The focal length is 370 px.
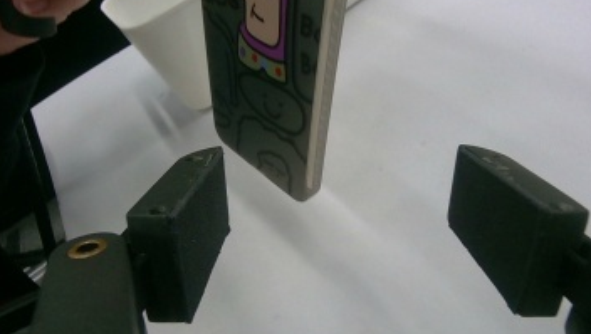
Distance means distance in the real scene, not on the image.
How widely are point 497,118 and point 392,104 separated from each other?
0.244 ft

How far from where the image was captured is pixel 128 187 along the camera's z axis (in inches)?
12.50

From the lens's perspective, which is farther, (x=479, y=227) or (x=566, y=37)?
(x=566, y=37)

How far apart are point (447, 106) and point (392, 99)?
0.042 m

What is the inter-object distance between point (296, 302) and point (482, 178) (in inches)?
5.72

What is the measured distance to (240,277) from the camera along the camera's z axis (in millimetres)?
226

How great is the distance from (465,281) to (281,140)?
11.8 cm

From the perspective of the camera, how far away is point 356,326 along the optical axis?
18.5cm

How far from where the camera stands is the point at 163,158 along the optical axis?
32.6cm

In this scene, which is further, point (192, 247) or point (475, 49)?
point (475, 49)

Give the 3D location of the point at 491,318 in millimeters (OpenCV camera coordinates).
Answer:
(93, 72, 167)

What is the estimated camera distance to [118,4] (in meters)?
0.331

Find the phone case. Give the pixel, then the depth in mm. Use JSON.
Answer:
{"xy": [272, 71], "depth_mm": 156}

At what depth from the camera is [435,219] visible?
208 millimetres

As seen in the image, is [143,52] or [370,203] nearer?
[370,203]

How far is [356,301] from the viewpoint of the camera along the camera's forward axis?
0.193 metres

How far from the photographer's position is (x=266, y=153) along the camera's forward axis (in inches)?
7.27

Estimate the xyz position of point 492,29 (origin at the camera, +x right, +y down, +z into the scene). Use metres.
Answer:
(0.162, -0.113, 0.294)
